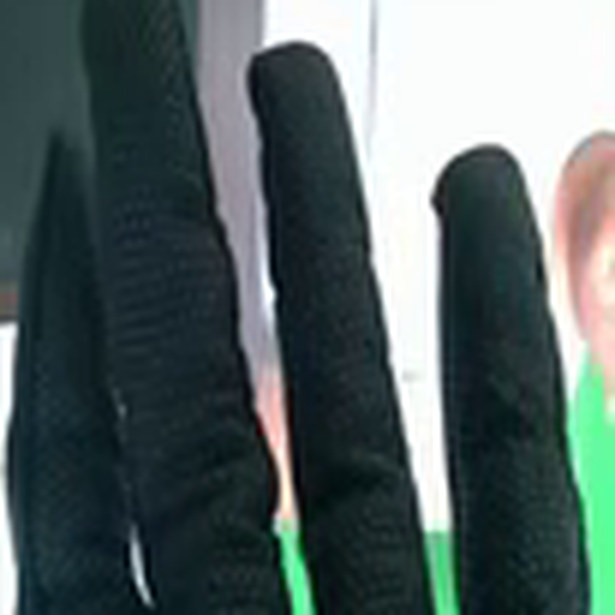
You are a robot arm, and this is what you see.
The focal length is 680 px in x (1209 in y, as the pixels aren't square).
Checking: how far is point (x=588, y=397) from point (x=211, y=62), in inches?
45.8
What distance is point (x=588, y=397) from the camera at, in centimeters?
135.9
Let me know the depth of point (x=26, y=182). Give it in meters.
0.227
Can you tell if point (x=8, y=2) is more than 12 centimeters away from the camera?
yes
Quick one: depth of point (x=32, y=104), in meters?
0.229
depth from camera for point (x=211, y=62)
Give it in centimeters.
39.2
